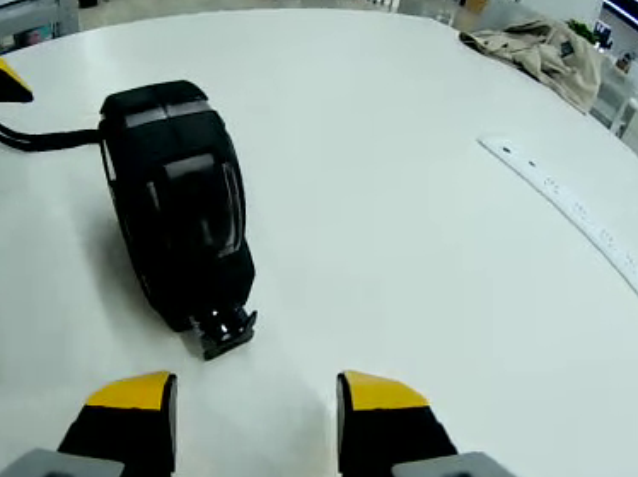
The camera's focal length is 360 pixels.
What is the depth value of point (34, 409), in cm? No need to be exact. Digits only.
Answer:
10
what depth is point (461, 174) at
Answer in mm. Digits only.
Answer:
288
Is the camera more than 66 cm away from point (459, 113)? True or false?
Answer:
false
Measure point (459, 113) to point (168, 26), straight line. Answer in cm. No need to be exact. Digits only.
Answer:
41
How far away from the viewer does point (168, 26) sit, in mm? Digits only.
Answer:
411
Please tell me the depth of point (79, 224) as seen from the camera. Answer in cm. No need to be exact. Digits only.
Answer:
17
